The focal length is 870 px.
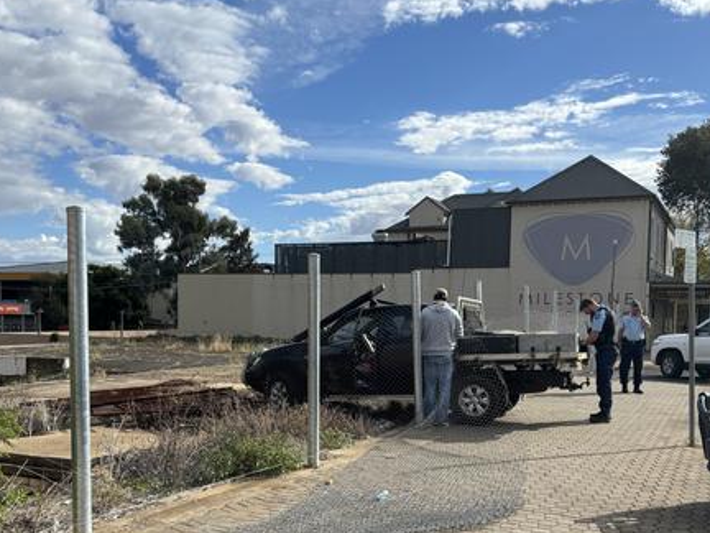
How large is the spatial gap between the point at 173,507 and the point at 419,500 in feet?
6.29

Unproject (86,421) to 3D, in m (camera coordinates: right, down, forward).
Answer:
(-1.67, 0.97, 5.44)

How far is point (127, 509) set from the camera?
651 centimetres

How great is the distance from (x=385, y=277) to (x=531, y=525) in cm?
3996

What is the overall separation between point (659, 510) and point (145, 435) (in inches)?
225

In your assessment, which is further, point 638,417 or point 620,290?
point 620,290

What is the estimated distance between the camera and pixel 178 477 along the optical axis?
765 centimetres

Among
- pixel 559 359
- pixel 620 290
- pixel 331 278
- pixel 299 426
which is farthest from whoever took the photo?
pixel 331 278

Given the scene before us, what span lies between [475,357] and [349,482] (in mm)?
4125

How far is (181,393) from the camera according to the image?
45.4ft

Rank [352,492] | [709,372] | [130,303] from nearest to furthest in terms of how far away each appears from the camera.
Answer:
1. [352,492]
2. [709,372]
3. [130,303]

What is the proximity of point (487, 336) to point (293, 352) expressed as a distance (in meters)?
2.91

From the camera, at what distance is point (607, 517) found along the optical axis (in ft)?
21.3

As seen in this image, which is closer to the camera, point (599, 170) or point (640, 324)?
point (640, 324)

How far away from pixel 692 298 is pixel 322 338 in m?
4.97

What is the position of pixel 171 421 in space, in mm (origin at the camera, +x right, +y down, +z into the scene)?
(-2302, 1952, 10976)

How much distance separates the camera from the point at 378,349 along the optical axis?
11727 millimetres

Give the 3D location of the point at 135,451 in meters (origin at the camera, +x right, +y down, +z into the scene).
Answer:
(-2.04, 1.72, 8.15)

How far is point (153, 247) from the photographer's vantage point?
234 feet

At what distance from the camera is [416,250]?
46.1 metres

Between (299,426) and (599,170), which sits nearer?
(299,426)

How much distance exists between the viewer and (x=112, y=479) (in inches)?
283

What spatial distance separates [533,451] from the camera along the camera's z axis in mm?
9287
